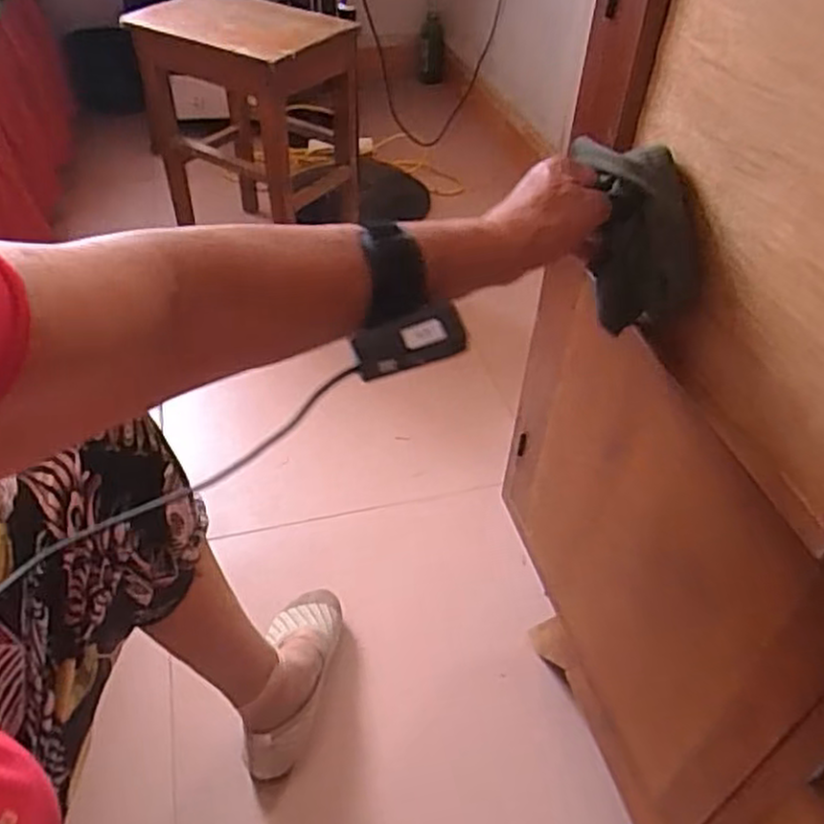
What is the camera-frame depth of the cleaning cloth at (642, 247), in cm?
53.5
